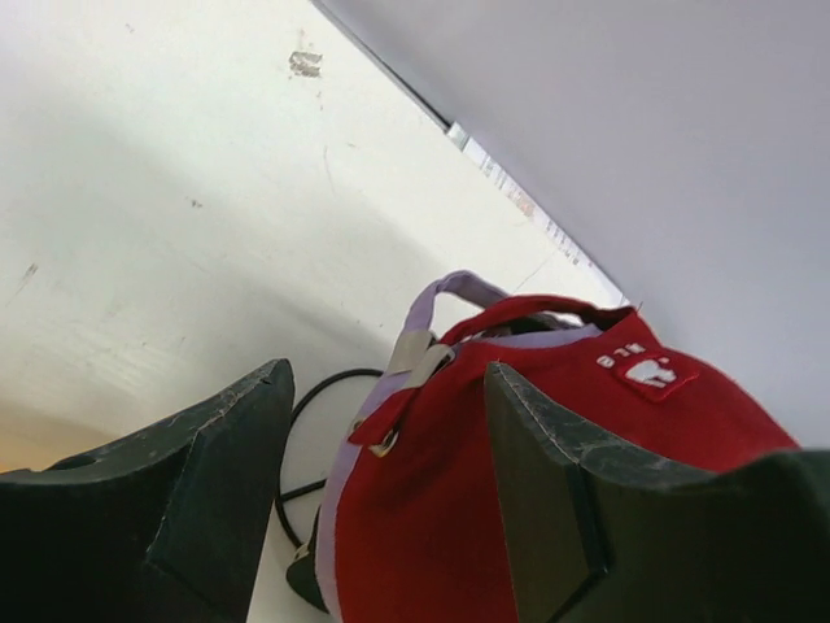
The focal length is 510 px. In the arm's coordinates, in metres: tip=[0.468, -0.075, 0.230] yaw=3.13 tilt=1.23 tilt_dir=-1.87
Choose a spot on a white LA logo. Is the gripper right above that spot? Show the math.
White LA logo: pixel (646, 373)
Where the gripper would land: (184, 408)
Error right in the image ~ 0.096 m
Error up in the image ~ 0.005 m
Image right, in the arm's axes = (cos(yaw), sin(yaw)) = (cos(3.13), sin(3.13)) = (-1.000, 0.012)
Image up, in the arm's axes = (-sin(yaw), cos(yaw)) = (-0.012, -1.000)
Move = error right * image right + error up * image up = 0.096 * (-1.000, 0.012) + 0.005 * (-0.012, -1.000) = (-0.096, -0.004) m
Goal = tip + move = (0.468, -0.075) + (-0.096, -0.004) = (0.372, -0.079) m
Length of the move = sqrt((-0.096)**2 + (-0.004)**2) = 0.096 m
Lined up (within 0.02 m)? 0.096 >= 0.02, so no
